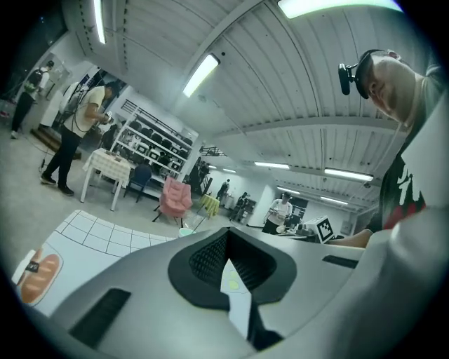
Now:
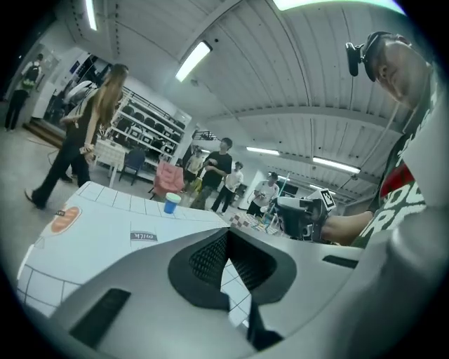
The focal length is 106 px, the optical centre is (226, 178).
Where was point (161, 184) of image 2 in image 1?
[167, 203]
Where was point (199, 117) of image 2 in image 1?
[206, 133]
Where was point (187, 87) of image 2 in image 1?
[195, 103]
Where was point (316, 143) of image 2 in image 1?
[326, 154]
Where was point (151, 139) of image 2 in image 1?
[158, 155]
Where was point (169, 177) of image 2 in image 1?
[176, 194]
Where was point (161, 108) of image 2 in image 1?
[168, 124]
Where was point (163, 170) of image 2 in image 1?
[170, 187]
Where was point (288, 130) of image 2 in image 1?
[298, 143]
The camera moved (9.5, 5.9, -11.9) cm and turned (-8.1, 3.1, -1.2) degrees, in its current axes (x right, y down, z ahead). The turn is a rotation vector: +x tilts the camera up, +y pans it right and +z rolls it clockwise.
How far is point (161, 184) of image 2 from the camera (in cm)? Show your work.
Match in image 1: (167, 203)
Lens distortion: too large to triangulate
Estimated depth ≈ 189.0 cm
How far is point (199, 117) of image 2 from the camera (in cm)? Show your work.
Match in image 1: (206, 133)
Lens distortion: too large to triangulate
Estimated depth ≈ 358.5 cm
